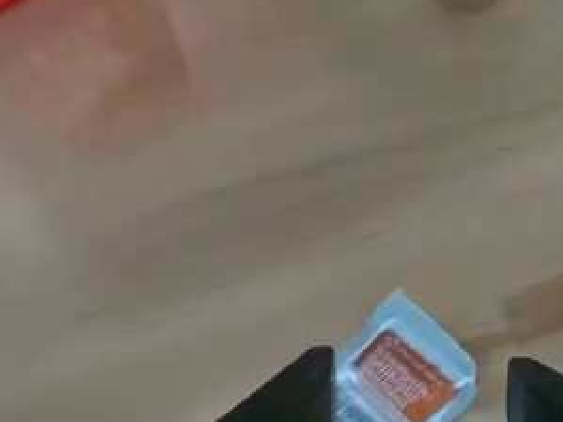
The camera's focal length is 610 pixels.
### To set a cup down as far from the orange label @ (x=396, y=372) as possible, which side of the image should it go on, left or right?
left

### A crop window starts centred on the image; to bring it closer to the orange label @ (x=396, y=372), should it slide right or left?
right

